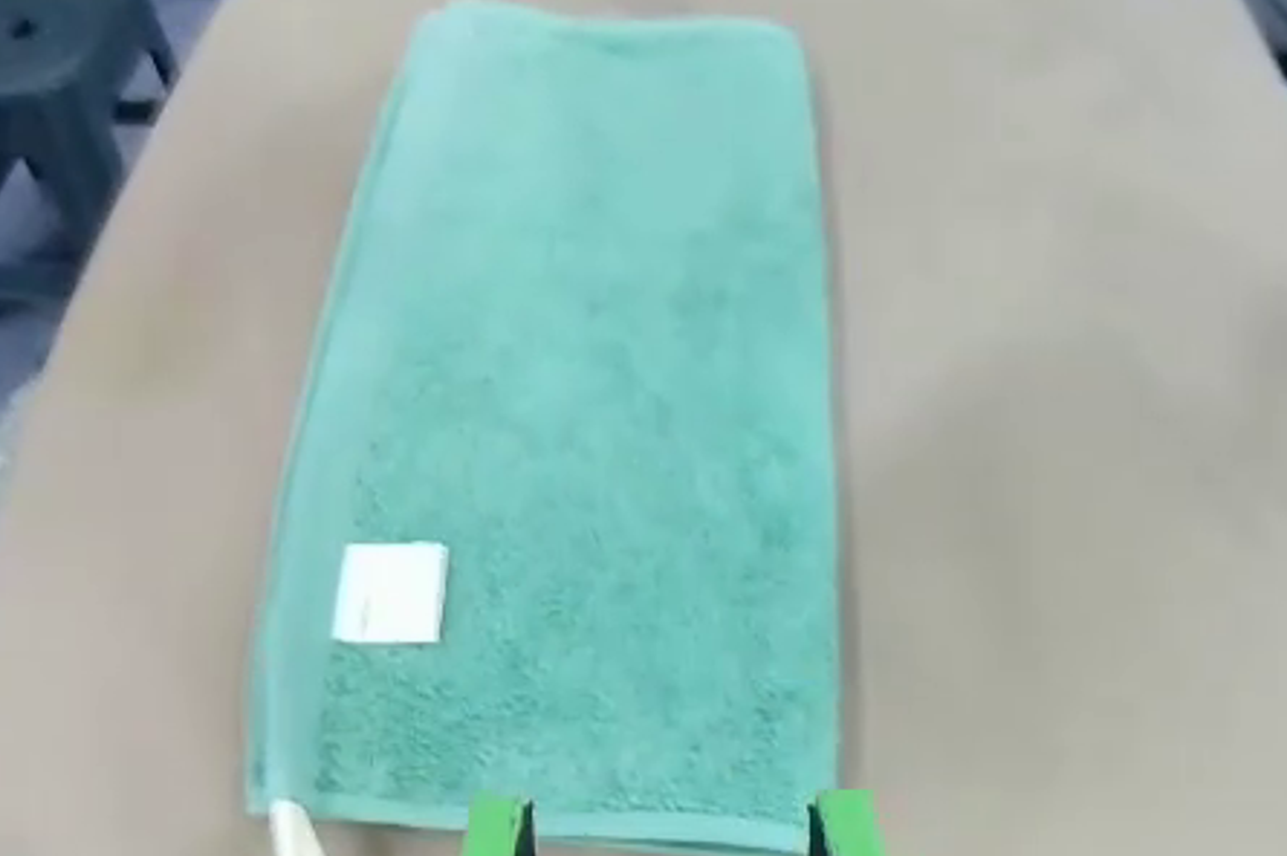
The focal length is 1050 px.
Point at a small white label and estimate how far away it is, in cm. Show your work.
Position in the image: (391, 597)
Opposite edges: (336, 594), (443, 594)
Apparent size = 443 - 336 = 107 px
True size: about 3.2 cm
Distance from the camera = focal length * true size / apparent size = 1050 * 3.2 / 107 = 31.4 cm
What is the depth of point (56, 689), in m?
0.279
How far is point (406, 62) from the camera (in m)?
0.397
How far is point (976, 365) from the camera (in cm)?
38.7
